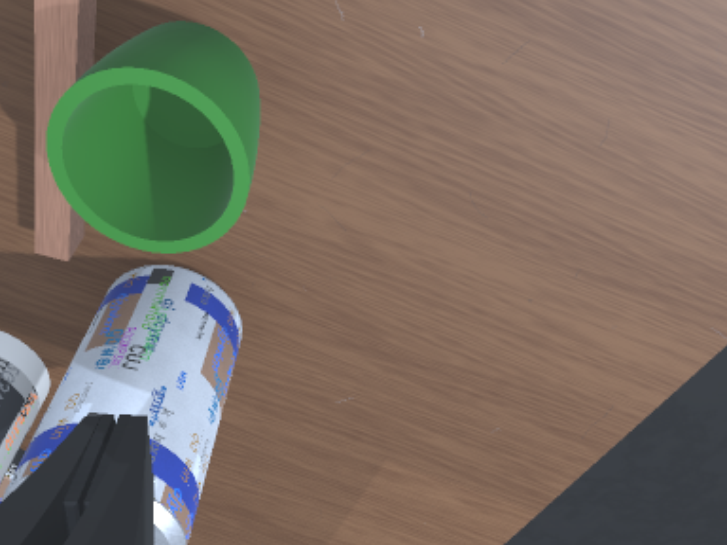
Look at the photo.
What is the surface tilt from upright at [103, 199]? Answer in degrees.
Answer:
Approximately 2°
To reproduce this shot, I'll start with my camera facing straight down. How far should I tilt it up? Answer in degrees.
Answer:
Approximately 37°
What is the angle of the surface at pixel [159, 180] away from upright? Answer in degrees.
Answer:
Approximately 7°
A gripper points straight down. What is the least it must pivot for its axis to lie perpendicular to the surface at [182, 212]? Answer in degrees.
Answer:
Approximately 86°
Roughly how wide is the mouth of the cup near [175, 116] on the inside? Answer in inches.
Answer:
Approximately 2.1 inches
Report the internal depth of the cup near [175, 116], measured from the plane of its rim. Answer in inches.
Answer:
Approximately 2.2 inches
